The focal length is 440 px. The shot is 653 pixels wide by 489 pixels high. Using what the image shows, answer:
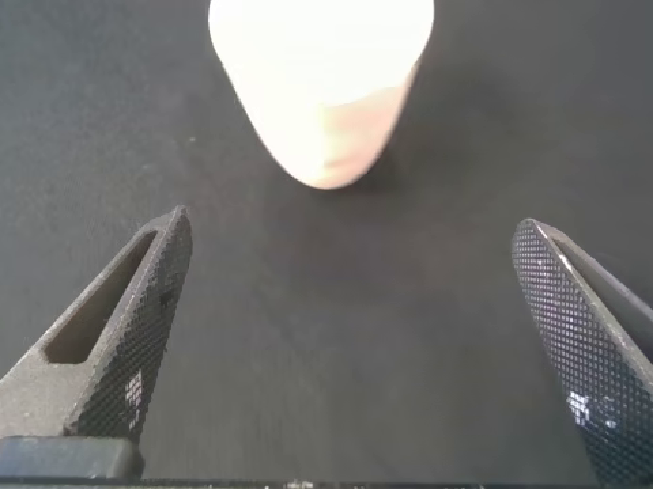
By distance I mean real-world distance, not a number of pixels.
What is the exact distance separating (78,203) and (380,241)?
16.7cm

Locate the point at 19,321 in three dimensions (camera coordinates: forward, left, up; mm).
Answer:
(224, 159, -40)

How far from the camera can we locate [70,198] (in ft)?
0.795

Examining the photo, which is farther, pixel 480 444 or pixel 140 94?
pixel 140 94

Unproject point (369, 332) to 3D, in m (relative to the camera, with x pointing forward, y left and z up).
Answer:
(0.217, -0.021, -0.043)

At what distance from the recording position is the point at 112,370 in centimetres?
7.9

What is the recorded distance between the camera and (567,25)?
26.2cm

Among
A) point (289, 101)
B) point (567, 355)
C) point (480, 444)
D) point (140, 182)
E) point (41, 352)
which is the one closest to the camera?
point (41, 352)

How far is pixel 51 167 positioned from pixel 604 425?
278mm

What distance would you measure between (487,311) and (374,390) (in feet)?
0.222

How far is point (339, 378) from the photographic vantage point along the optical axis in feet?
0.696

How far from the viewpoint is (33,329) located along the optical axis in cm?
22.2

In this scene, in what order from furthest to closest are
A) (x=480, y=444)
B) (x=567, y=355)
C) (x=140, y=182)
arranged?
(x=140, y=182) > (x=480, y=444) > (x=567, y=355)

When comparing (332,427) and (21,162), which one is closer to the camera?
(332,427)

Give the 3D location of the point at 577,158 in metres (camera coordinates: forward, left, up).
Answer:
(0.238, -0.135, 0.046)

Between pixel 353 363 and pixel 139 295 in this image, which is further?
pixel 353 363

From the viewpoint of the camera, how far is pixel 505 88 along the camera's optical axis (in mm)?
251

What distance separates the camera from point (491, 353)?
0.213 metres

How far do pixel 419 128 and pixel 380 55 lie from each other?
10.1 cm

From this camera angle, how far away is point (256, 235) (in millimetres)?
232

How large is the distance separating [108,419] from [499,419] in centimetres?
18.4

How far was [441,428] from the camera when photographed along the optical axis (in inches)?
8.11

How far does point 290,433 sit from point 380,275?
0.088 m
